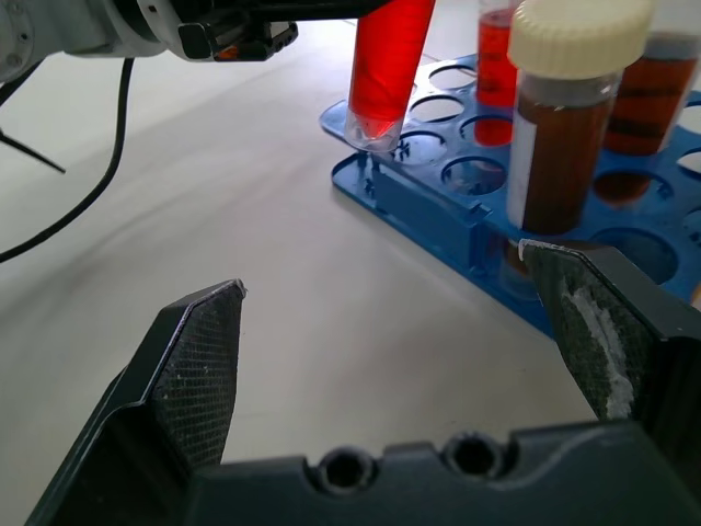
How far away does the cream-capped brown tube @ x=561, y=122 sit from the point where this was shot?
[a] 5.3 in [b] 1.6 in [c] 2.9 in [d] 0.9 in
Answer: [a]
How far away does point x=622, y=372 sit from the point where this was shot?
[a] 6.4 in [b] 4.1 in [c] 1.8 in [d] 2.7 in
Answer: [d]
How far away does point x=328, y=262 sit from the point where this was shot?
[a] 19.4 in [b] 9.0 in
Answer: [b]
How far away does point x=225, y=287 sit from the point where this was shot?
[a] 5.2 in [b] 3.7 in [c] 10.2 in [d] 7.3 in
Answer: [b]
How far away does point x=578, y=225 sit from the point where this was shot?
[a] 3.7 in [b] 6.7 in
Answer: [b]
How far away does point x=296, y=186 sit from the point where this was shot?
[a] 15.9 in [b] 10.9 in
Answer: [b]
